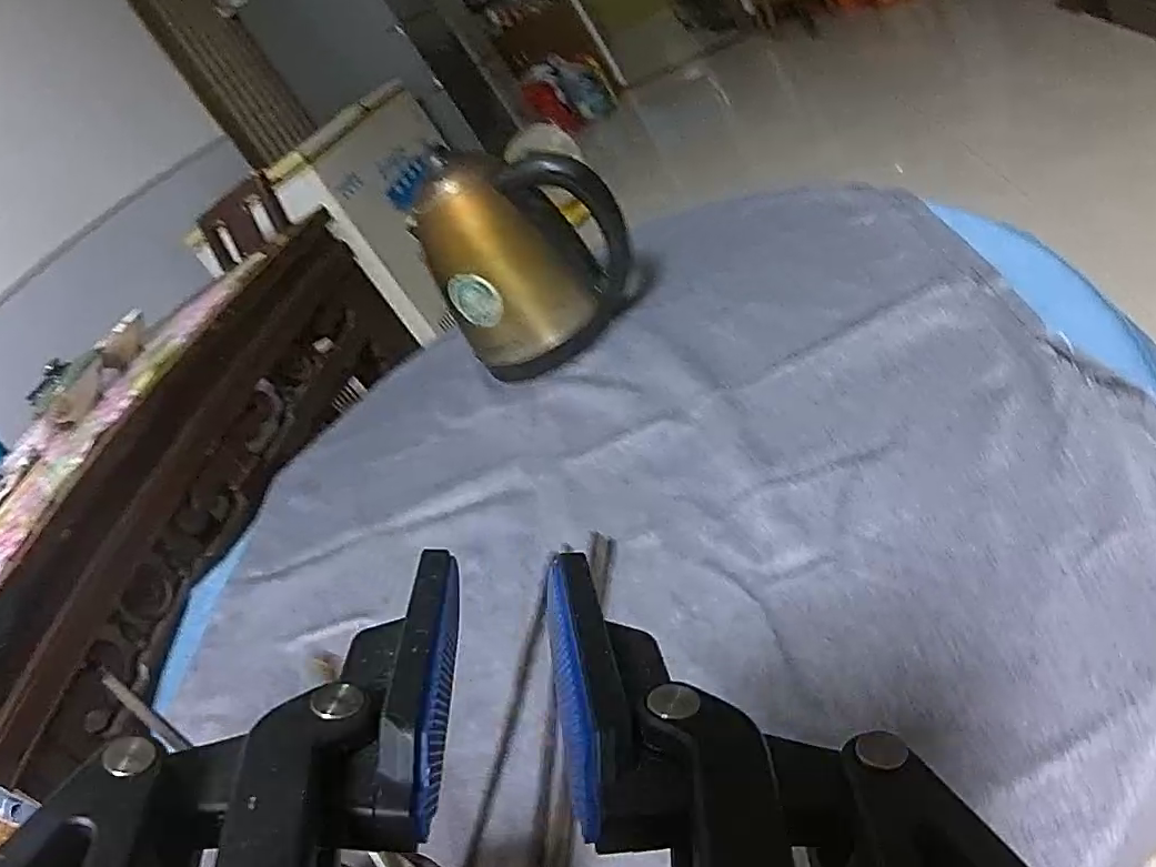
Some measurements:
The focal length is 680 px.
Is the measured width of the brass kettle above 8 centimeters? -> yes
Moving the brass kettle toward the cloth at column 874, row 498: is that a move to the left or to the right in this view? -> right
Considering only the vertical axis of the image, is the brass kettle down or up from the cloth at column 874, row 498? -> up
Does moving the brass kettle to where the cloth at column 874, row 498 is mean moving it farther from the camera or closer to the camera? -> closer
